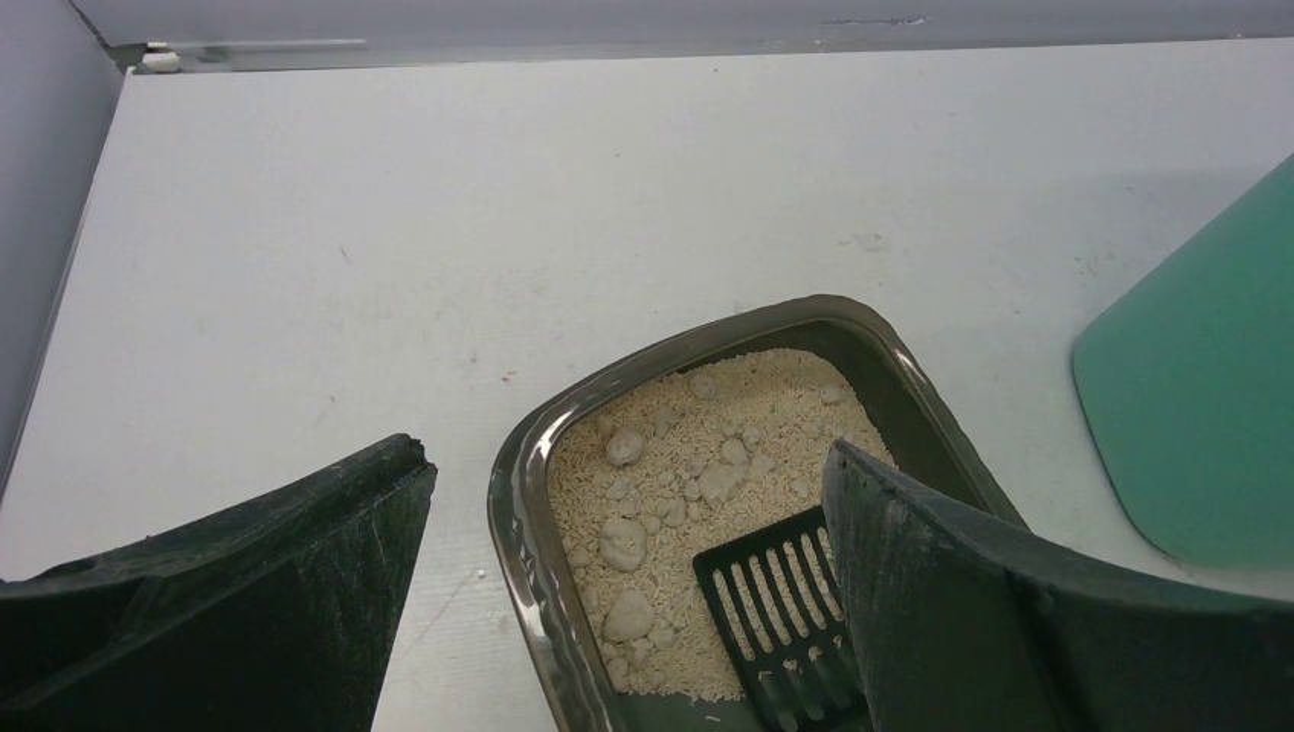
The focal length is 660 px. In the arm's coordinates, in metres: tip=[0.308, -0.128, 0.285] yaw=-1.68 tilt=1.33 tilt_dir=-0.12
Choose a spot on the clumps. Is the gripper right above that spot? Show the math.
Clumps: at (623, 542)
Going straight down, the gripper lands at: (610, 594)
Offset right in the image ≈ 0.007 m
Offset up in the image ≈ 0.027 m
Image right, in the arm's axes = (cos(yaw), sin(yaw)) = (cos(-1.68), sin(-1.68)) = (-0.109, -0.994)
Image up, in the arm's axes = (-sin(yaw), cos(yaw)) = (0.994, -0.109)
Move = offset right × image right + offset up × image up = 0.007 × (-0.109, -0.994) + 0.027 × (0.994, -0.109) = (0.026, -0.010) m
Target = tip + move = (0.308, -0.128) + (0.026, -0.010) = (0.334, -0.138) m
Distance to move = √(0.026² + (-0.010)²) = 0.028 m
Lined up (within 0.02 m)? 0.028 ≥ 0.02, so no
